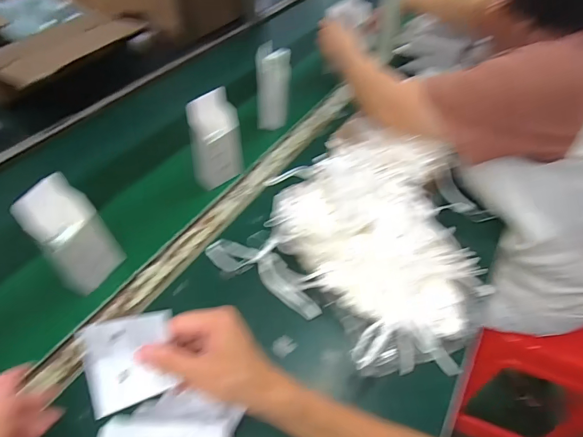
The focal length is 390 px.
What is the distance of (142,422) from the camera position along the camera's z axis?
15.53 inches

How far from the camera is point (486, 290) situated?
20.93 inches

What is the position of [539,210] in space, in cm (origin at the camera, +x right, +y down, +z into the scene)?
(36.7, -1.2, 57.4)

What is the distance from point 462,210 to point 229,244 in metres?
0.396

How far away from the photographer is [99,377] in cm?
35.1

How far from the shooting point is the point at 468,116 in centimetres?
57.2

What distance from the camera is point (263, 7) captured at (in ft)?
3.845

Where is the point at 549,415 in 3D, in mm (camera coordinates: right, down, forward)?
(741, 567, 1113)

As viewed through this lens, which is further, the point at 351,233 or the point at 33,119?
the point at 33,119

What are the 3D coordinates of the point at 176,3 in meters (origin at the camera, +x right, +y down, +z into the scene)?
(-0.290, -0.540, 0.973)

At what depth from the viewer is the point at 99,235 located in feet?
1.753

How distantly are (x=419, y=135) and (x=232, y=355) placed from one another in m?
0.460

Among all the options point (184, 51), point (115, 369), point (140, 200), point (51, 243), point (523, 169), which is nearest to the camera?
point (115, 369)

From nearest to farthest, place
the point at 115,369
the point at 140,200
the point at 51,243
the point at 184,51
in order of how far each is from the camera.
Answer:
the point at 115,369 < the point at 51,243 < the point at 140,200 < the point at 184,51

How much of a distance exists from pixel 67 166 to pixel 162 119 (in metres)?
0.270

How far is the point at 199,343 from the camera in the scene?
39.1 centimetres

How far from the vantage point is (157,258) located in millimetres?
592

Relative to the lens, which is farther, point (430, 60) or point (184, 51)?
point (184, 51)

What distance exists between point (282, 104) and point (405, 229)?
0.397 meters

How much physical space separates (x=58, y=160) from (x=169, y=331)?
57.6 centimetres

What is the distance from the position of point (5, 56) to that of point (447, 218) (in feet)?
3.028

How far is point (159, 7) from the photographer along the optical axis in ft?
3.172

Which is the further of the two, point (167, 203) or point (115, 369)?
point (167, 203)
